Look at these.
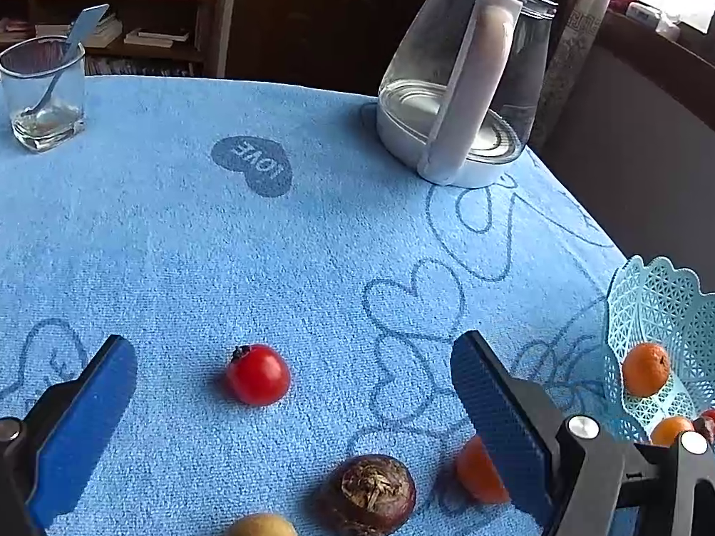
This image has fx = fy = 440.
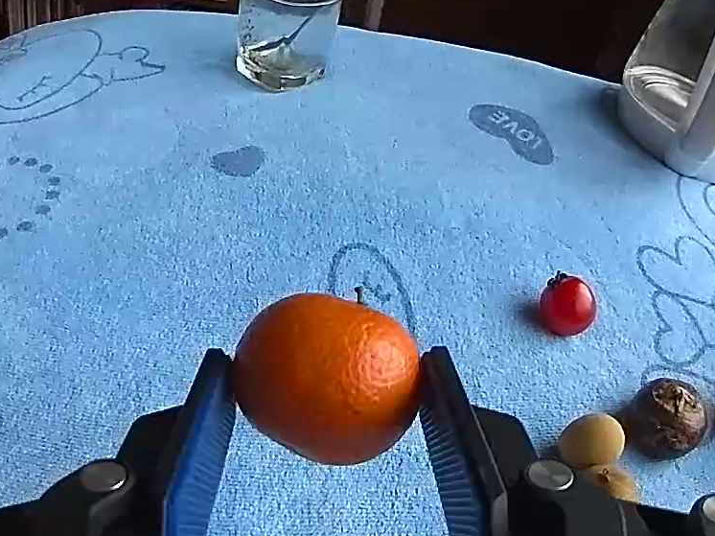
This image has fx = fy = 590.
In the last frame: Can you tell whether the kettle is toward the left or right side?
Right
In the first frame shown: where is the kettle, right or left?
Right
